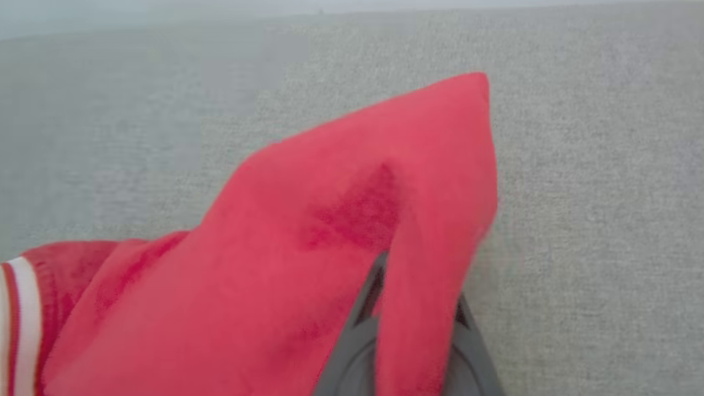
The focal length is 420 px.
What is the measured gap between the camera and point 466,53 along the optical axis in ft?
0.894

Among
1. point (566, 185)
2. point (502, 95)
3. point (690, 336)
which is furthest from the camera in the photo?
point (502, 95)

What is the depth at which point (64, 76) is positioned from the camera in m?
0.358

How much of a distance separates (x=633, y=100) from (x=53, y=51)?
0.457 meters

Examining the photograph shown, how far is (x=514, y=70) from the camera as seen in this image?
25.2cm

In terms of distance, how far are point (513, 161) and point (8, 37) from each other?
78.0 centimetres

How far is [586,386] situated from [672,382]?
0.034 meters

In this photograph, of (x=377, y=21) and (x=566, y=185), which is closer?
(x=566, y=185)

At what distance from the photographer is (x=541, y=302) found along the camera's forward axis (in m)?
0.164

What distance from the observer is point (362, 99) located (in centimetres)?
26.0

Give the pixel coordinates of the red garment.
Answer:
[257, 280]

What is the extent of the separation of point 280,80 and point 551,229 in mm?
199

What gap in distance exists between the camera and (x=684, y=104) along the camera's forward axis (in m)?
0.211

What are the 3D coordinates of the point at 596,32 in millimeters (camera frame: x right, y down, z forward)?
(164, -113, 264)

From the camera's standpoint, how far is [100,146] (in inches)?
11.30

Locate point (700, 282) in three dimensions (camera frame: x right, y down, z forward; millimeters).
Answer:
(151, 36, 155)

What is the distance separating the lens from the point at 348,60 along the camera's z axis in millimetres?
291

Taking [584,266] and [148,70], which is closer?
[584,266]
